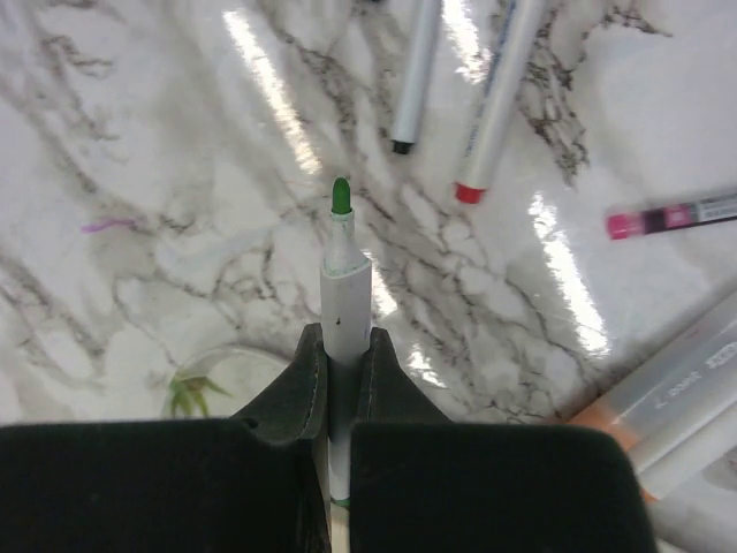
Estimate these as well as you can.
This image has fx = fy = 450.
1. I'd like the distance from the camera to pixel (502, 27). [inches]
Close to 6.4 in.
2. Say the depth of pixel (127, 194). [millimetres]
221 mm from the camera.
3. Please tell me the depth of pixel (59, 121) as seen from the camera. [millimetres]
216 mm.
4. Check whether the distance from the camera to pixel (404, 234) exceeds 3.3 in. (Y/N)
Y.
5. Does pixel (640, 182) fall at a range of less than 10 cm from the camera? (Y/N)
N.
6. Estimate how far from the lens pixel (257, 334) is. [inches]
It's roughly 9.1 in from the lens.
